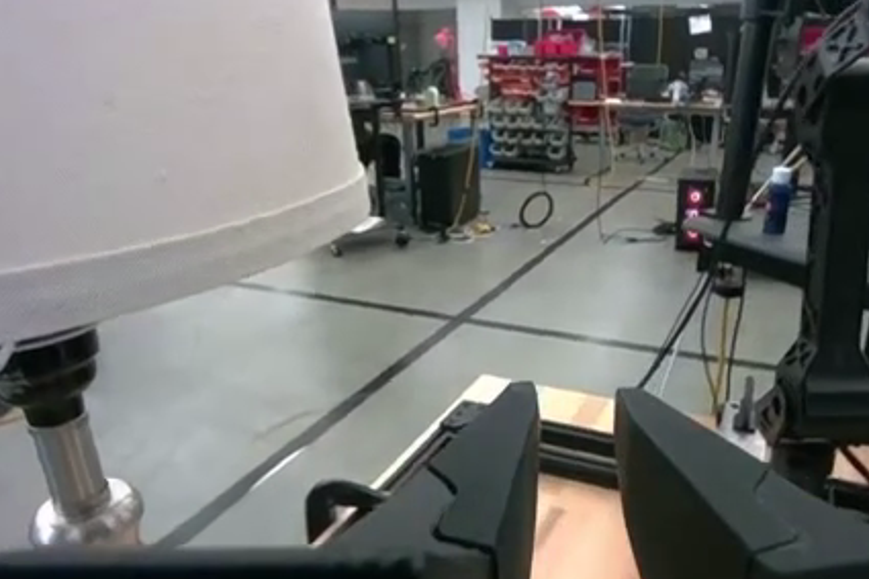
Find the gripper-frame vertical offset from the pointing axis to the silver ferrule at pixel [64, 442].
Down: 8.4 cm

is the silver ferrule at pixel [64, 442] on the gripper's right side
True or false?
False

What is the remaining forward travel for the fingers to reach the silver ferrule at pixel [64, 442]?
12.1 cm

